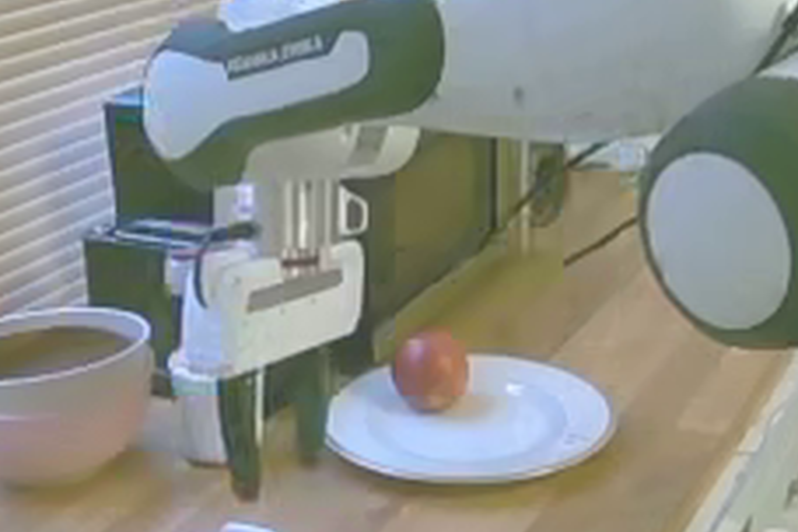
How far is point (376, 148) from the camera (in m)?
0.84
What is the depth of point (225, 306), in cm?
89.8
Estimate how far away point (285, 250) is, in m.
0.93
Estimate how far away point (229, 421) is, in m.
0.96
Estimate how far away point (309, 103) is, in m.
0.71
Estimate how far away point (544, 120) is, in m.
0.66
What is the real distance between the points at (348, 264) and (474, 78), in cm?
37.8
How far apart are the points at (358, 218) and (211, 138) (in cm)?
24.2
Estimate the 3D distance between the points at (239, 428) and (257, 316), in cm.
8.0
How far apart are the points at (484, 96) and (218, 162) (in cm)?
18.8
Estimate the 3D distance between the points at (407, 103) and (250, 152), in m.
0.13
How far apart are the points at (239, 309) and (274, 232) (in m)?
0.06
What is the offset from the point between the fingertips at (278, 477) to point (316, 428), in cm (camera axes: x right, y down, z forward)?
2.9, -3.6, 1.9
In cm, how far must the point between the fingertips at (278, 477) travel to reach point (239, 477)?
5.1
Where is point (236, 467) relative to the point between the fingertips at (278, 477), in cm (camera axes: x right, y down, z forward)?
-2.9, -0.8, -4.6
